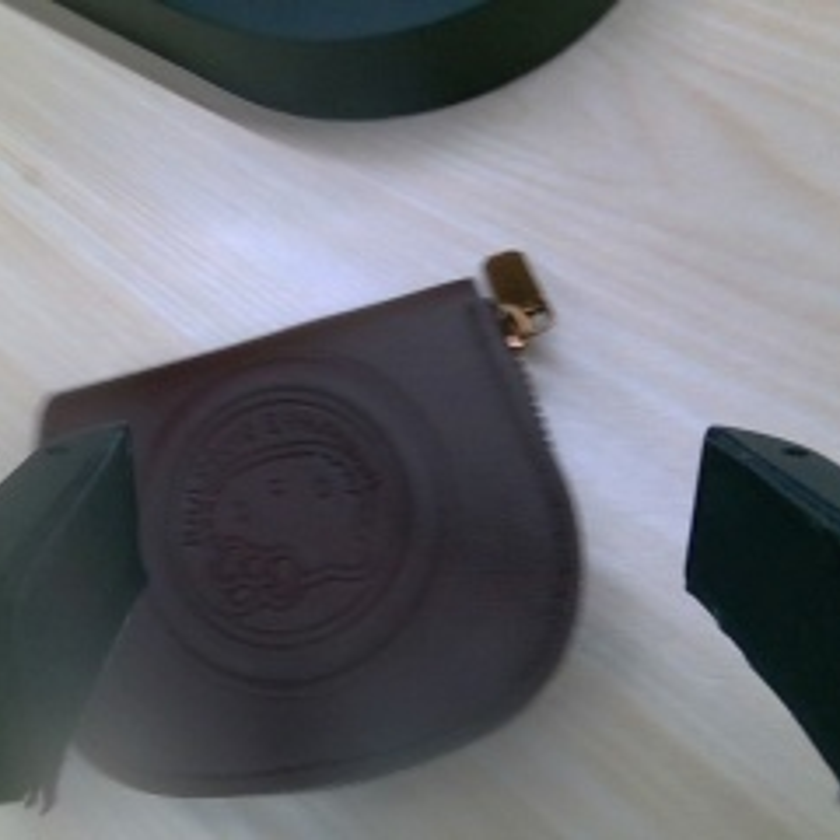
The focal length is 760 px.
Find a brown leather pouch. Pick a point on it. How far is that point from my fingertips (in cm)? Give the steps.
Where the fingertips would meet: pixel (405, 478), depth: about 11.2 cm
Brown leather pouch: pixel (348, 628), depth: about 13.7 cm
Forward = object depth - fingertip depth = 13.7 - 11.2 = 2.5 cm
Right of the fingertips: about -0.8 cm
Down from the fingertips: about 2.9 cm
Total distance = sqrt(forward^2 + right^2 + down^2) = sqrt(2.5^2 + (-0.8)^2 + 2.9^2) = 3.9 cm
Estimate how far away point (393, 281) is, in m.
0.182
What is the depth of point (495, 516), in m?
0.136
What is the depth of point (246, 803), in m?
0.159
